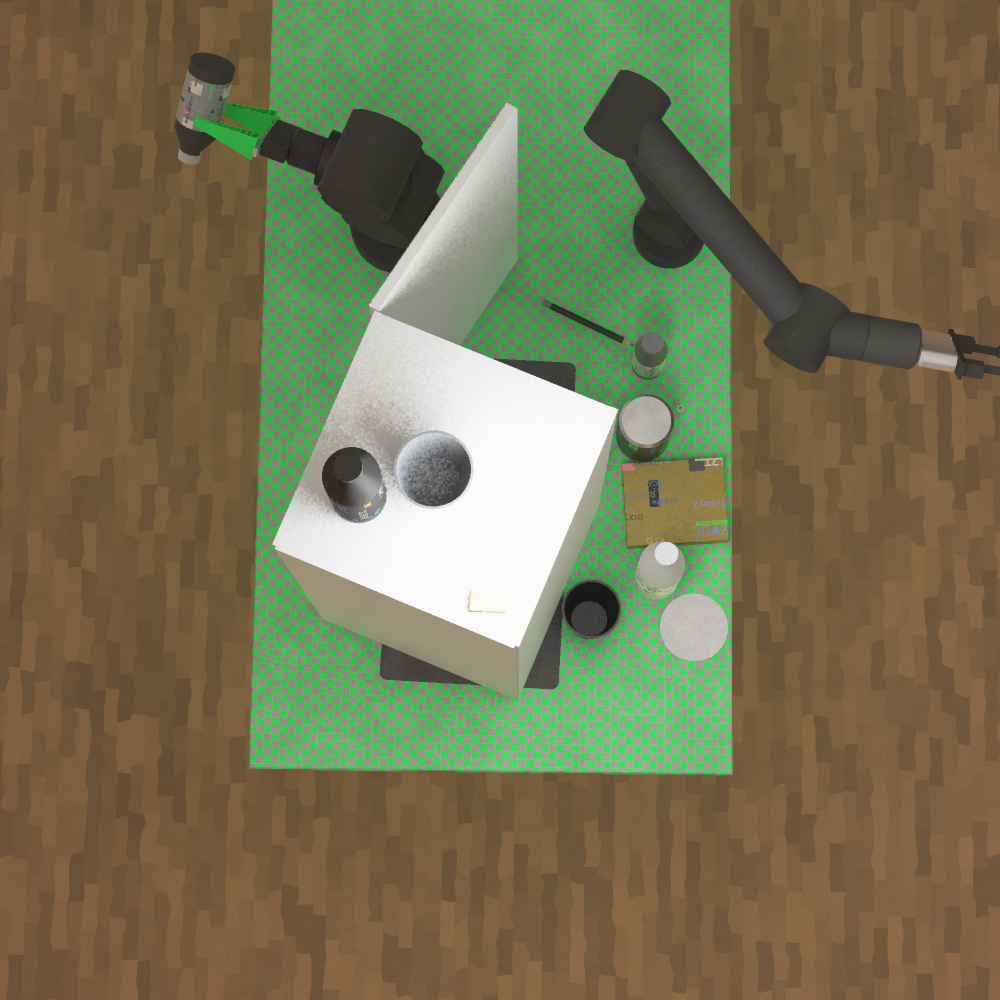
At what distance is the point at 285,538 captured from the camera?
2.642 metres

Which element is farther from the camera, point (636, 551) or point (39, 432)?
point (39, 432)

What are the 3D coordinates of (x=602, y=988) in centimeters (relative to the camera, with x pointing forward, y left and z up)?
(402.5, -17.2, -82.0)

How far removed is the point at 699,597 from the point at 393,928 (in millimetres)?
1066

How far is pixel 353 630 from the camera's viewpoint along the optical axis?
326.1 centimetres

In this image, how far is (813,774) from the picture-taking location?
408.2 cm

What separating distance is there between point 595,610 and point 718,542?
193mm

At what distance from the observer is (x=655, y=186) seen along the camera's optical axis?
3121 millimetres

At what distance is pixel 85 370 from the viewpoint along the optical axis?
421.0 centimetres

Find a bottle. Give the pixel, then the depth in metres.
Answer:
[202,102], 3.179 metres

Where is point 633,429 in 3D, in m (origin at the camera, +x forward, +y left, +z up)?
(3.213, -0.179, 0.094)

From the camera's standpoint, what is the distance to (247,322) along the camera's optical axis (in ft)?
13.852

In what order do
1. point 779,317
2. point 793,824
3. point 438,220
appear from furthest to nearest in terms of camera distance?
point 793,824 → point 779,317 → point 438,220

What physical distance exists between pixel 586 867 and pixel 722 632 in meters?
0.915

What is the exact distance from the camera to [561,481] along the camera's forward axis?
104.35 inches

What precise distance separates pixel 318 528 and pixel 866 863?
173.5cm

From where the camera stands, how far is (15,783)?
4.090m

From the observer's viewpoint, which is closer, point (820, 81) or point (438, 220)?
point (438, 220)
